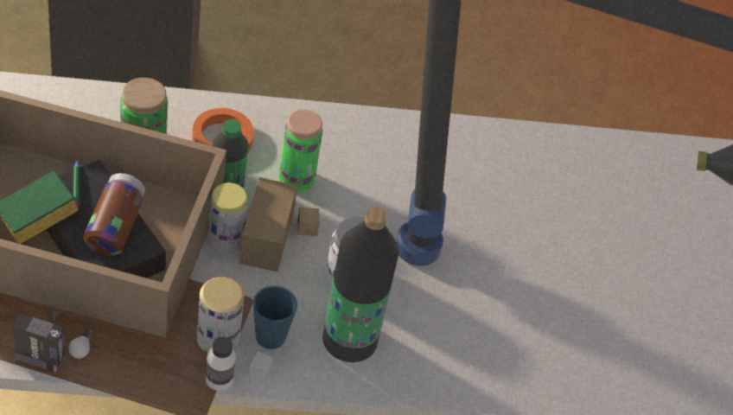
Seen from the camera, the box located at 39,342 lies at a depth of 7.1 ft.
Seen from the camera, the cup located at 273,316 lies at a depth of 7.6 ft.
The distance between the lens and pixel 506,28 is 13.8 ft.
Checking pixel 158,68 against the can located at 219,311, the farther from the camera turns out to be pixel 158,68.
